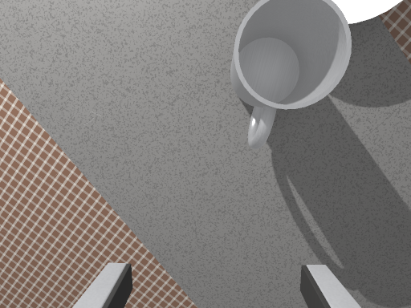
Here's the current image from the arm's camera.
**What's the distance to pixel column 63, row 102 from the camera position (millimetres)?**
293 mm

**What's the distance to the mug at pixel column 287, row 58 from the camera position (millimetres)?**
264 mm

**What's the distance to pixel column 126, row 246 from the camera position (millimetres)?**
322 mm

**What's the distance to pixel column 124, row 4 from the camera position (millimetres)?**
269 mm

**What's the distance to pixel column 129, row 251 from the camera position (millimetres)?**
323 mm

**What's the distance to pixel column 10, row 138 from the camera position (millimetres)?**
307 mm

